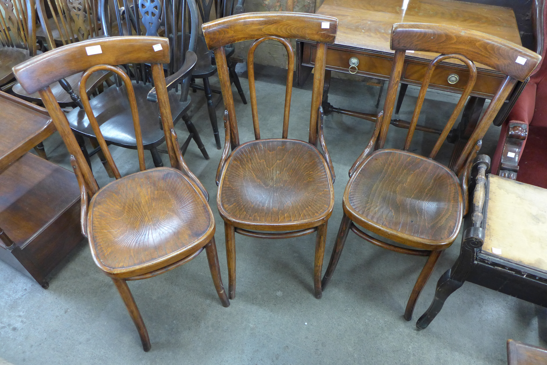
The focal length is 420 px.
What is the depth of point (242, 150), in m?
1.455
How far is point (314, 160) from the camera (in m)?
1.412
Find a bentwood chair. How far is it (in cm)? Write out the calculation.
Pixel: (140, 198)
Edges: (86, 40), (149, 349)
Size in pixels = √((149 − 86)² + (349 − 40)²) = 315 px
Real size ≈ 90.5 cm
Distance from the camera = focal length × real size ÷ size in pixels = 420 × 90.5 ÷ 315 = 120.7 cm
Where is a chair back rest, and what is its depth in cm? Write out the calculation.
Pixel: (91, 64)
Edges: (27, 61), (199, 184)
Size in pixels = √((199 − 27)² + (184 − 61)²) = 211 px
Real size ≈ 59.3 cm
Distance from the camera = focal length × real size ÷ size in pixels = 420 × 59.3 ÷ 211 = 118.0 cm
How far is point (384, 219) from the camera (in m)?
1.247
